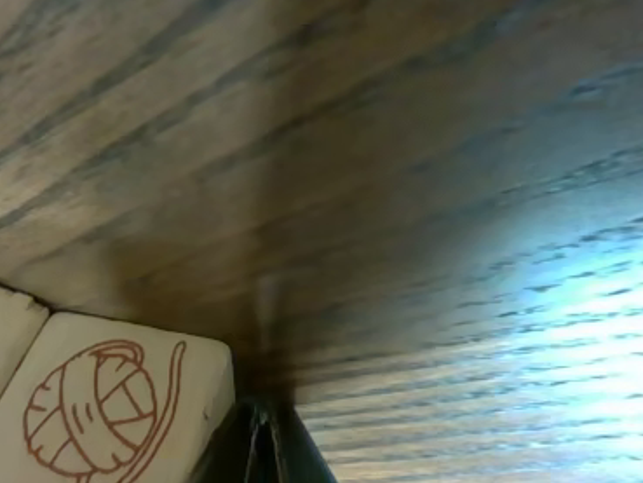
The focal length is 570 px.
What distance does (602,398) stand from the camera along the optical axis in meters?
0.078

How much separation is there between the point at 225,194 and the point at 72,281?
32 mm

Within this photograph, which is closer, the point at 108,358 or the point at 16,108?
the point at 16,108

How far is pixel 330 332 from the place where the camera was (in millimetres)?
77

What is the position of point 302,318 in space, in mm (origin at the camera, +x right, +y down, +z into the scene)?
(-3, 10, 76)

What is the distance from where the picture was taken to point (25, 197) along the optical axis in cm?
6.8

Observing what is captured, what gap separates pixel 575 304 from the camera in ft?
0.217

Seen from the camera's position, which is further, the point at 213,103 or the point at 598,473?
the point at 598,473

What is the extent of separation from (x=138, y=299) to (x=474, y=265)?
0.150 feet

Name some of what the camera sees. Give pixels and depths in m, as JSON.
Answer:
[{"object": "yarn-ball block", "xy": [105, 412], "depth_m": 0.075}]

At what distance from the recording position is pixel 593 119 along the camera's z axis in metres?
0.050

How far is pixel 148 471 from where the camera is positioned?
0.072 m

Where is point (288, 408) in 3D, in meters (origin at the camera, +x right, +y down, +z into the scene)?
(-0.005, 0.026, 0.088)

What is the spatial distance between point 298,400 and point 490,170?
52mm

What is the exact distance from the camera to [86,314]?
83 millimetres

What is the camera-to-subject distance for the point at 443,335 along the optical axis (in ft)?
0.242

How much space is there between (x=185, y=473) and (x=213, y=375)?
0.044ft
